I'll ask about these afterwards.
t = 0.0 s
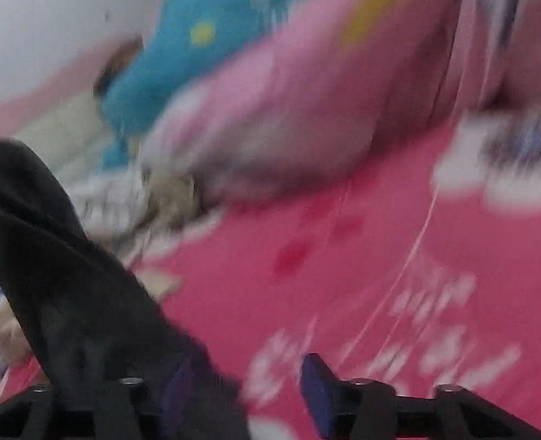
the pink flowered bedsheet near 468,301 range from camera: 0.242 m
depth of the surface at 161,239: 0.679 m
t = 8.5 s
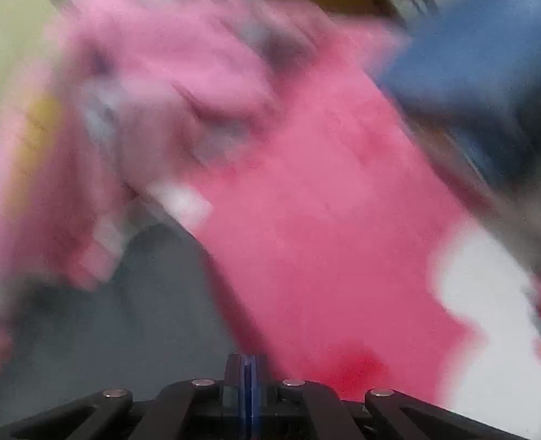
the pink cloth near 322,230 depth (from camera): 0.357 m
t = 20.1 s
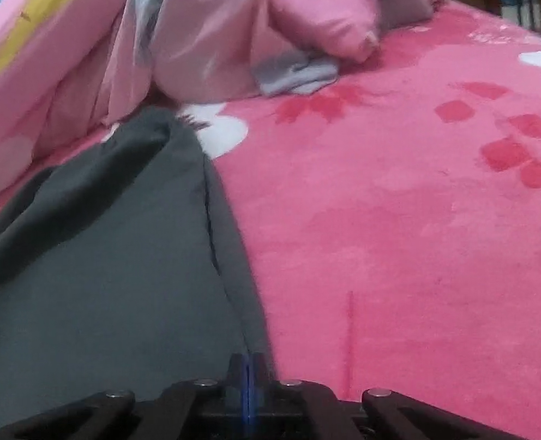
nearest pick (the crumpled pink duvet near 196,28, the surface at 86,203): The surface at 86,203
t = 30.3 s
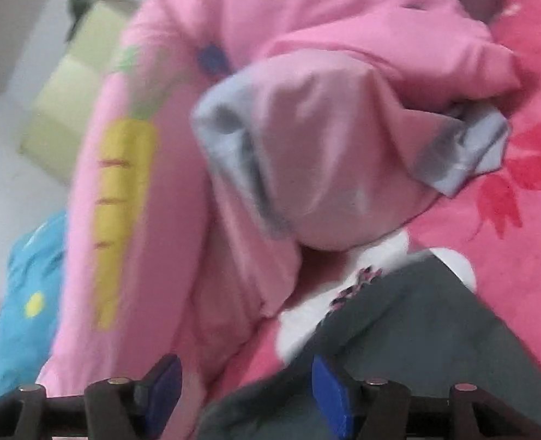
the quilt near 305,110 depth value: 0.317 m
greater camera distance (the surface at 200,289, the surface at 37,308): The surface at 37,308
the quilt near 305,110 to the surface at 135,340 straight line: 0.273 m
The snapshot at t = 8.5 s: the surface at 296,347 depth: 0.263 m
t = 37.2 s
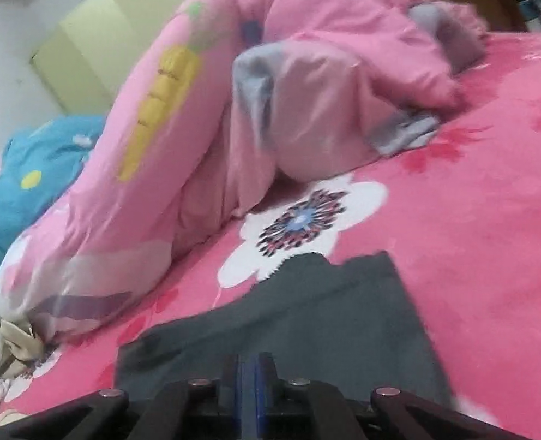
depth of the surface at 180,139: 0.566 m
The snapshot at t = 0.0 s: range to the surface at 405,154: 0.488 m
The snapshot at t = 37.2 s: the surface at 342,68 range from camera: 0.475 m
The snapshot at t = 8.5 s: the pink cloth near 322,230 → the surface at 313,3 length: 2.266 m
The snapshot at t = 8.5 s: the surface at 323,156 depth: 0.468 m
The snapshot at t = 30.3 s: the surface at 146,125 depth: 0.431 m
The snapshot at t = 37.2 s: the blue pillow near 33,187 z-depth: 0.814 m
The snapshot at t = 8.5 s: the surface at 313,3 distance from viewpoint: 2.192 m
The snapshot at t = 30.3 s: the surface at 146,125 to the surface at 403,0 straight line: 0.316 m
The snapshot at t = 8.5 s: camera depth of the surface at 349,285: 0.284 m
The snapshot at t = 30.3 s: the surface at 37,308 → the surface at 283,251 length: 0.585 m
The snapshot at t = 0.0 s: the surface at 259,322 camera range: 0.340 m
